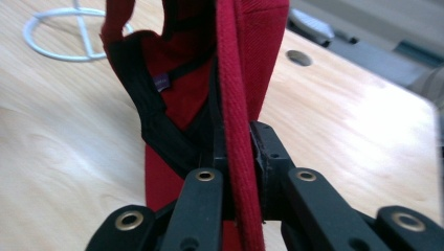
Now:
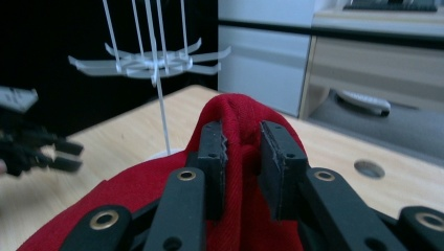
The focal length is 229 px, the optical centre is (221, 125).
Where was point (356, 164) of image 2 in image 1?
[289, 53]
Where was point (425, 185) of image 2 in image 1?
[341, 75]
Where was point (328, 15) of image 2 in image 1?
out of view
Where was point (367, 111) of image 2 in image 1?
[312, 38]
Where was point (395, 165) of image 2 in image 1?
[322, 58]
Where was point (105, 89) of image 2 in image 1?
out of view
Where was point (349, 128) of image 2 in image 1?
hidden
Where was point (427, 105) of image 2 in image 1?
[363, 35]
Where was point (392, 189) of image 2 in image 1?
[313, 75]
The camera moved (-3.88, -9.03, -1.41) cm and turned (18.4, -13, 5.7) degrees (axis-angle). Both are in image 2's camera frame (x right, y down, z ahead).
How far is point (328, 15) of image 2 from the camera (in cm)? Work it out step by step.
Same point in image 1: out of view, so can't triangulate
Estimated depth ~ 119.3 cm
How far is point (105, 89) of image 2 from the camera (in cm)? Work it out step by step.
Same point in image 1: out of view, so can't triangulate
Estimated depth ~ 128.5 cm
